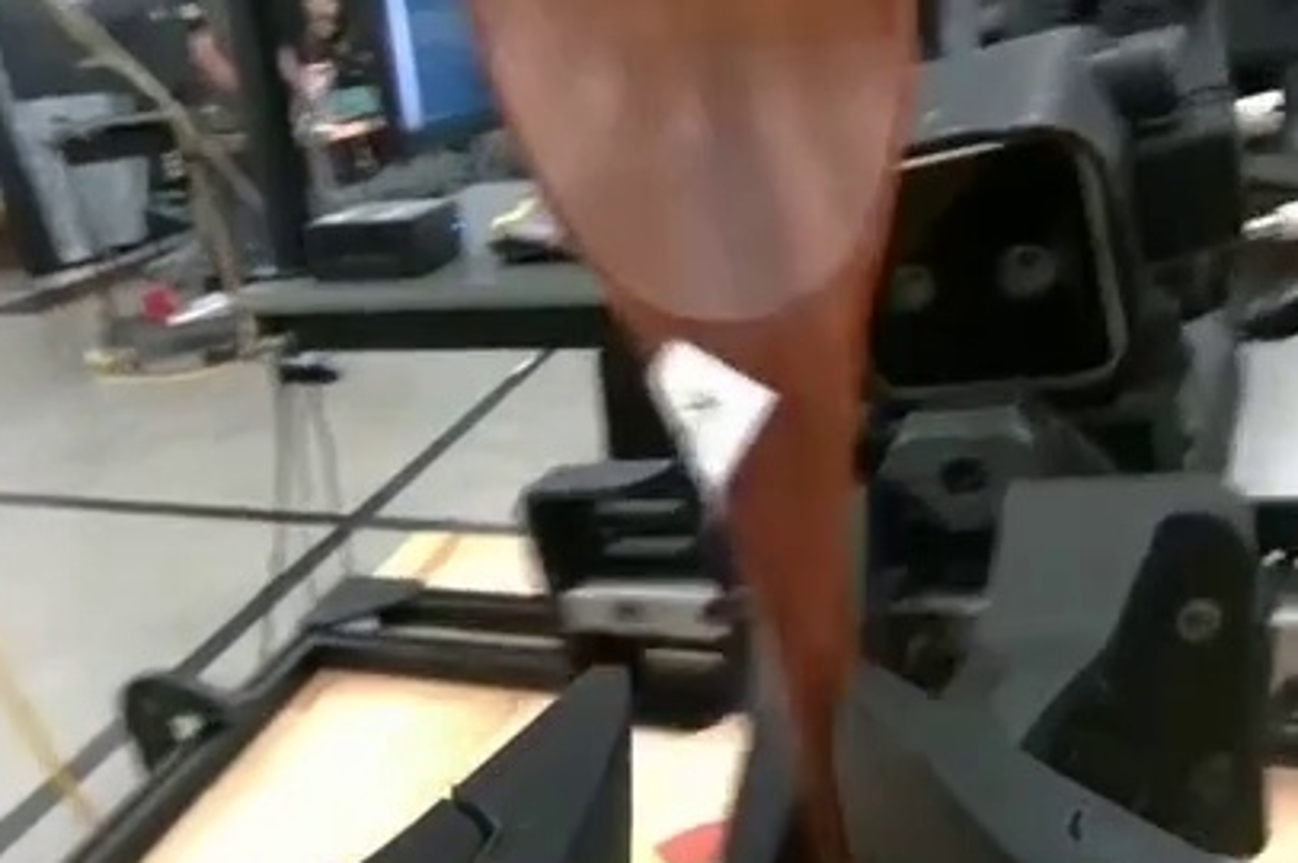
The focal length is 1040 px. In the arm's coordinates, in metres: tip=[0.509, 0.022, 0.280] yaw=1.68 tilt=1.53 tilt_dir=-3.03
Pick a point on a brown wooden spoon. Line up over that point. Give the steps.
Brown wooden spoon: pixel (724, 155)
Going straight down, the gripper lands at: (724, 700)
Gap right in the picture: about 0.003 m
Gap up in the picture: about 0.010 m
Picture right, in the arm's axes = (cos(yaw), sin(yaw)) = (cos(1.68), sin(1.68)) = (-0.109, 0.994)
Picture up, in the arm's axes = (-sin(yaw), cos(yaw)) = (-0.994, -0.109)
Move = gap right * picture right + gap up * picture up = 0.003 * (-0.109, 0.994) + 0.010 * (-0.994, -0.109) = (-0.010, 0.002) m
Target = tip + move = (0.509, 0.022) + (-0.010, 0.002) = (0.499, 0.024) m
Length of the move = sqrt((-0.010)^2 + 0.002^2) = 0.010 m
Already lined up (within 0.02 m)? 0.010 < 0.02, so yes
